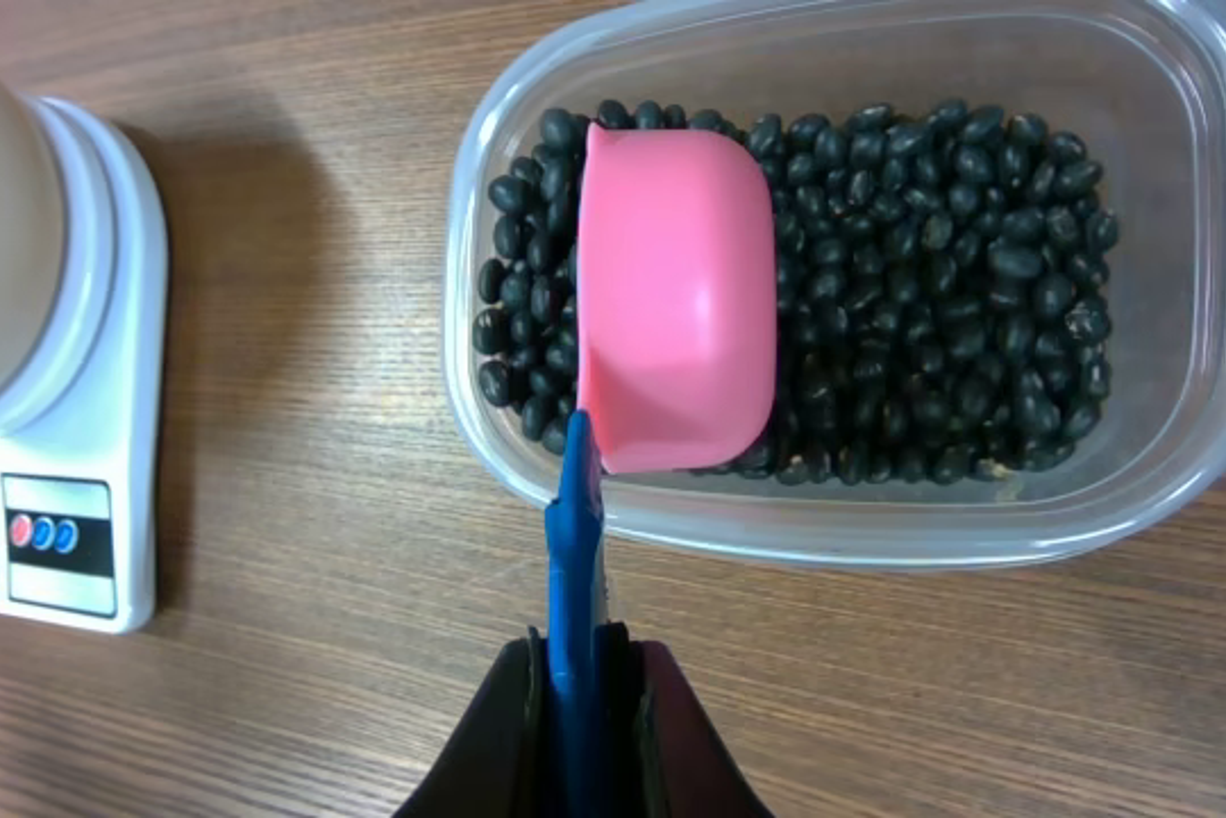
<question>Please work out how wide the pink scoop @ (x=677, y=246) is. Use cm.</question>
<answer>Somewhere near 3.6 centimeters.</answer>
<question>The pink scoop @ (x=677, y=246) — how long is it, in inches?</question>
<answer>That's around 2.5 inches.</answer>
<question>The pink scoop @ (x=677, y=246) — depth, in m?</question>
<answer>0.129 meters.</answer>
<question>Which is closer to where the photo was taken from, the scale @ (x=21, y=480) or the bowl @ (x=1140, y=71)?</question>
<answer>The bowl, it seems.</answer>
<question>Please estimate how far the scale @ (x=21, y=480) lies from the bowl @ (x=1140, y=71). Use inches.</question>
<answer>I'd say 15.3 inches.</answer>
